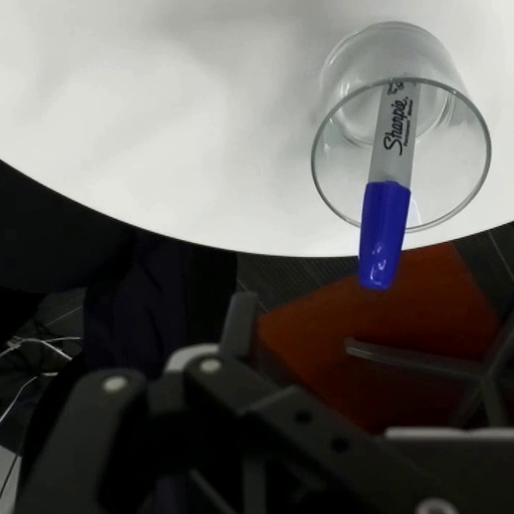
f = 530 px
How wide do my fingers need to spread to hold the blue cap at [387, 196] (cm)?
2.0 centimetres
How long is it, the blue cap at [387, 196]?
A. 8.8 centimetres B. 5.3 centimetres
B. 5.3 centimetres
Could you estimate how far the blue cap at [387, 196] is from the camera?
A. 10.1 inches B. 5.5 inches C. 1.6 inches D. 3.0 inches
A. 10.1 inches
